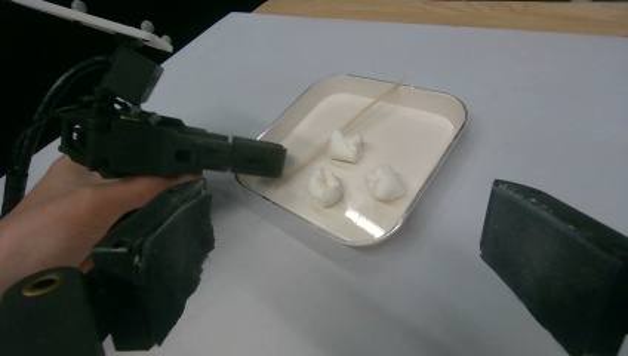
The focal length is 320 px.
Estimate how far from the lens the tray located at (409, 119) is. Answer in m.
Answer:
It's roughly 0.272 meters from the lens.
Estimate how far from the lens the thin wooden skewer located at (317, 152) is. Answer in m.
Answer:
It's roughly 0.279 meters from the lens.
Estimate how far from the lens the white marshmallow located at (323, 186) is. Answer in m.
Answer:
It's roughly 0.236 meters from the lens.
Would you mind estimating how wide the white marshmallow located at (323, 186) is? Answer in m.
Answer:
Around 0.026 meters, I'd say.
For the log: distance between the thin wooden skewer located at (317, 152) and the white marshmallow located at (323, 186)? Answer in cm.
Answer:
They're about 5.2 centimeters apart.
